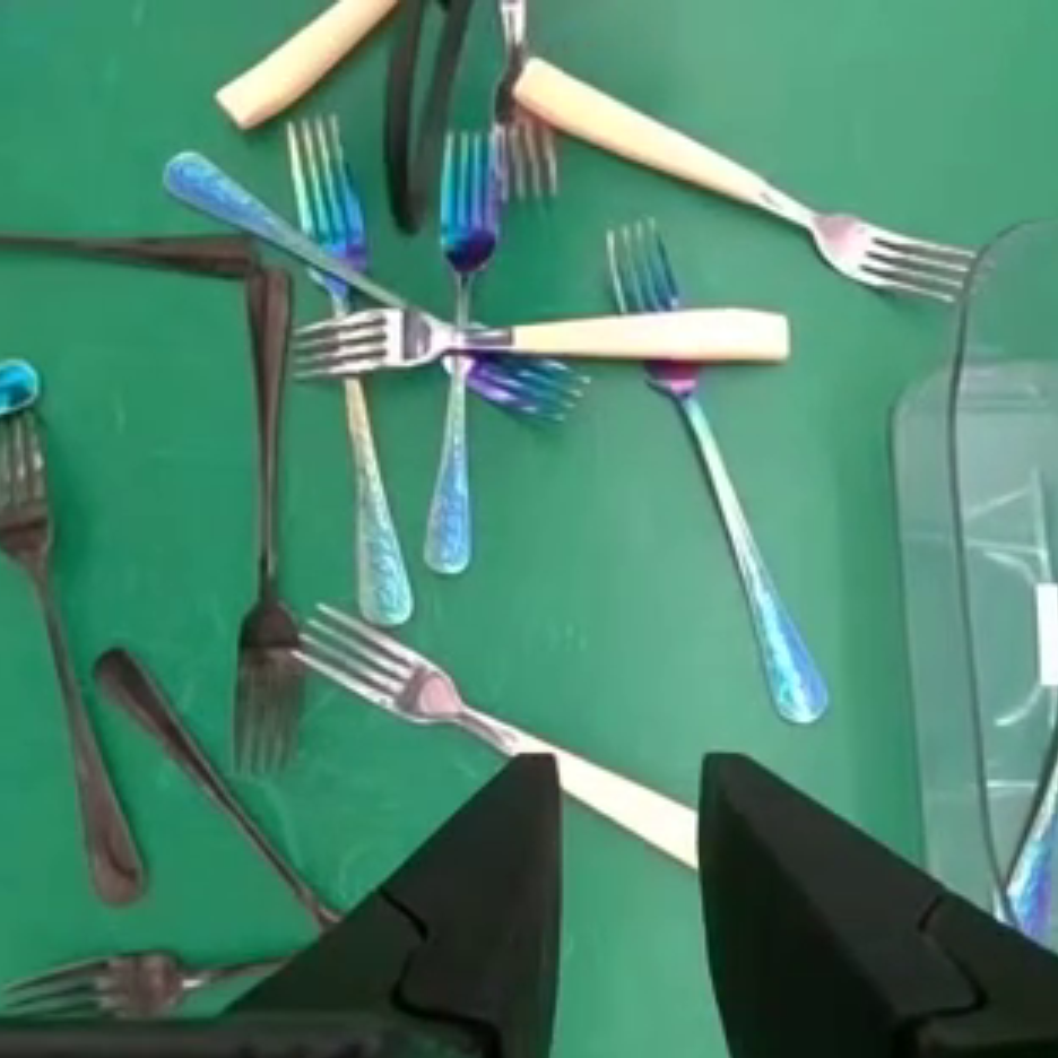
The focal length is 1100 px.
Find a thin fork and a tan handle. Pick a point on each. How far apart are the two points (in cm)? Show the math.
Thin fork: pixel (15, 479), depth ≈ 45.2 cm
Tan handle: pixel (286, 72), depth ≈ 46.4 cm
Difference across the image ≈ 20.6 cm
Depth difference = 46.4 - 45.2 = 1.2 cm
Straight-line distance = √(difference across the image² + depth difference²) = √(20.6² + 1.2²) = 20.6 cm
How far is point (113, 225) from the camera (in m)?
0.47
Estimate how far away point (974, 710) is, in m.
0.43
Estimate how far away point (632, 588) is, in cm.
43.9
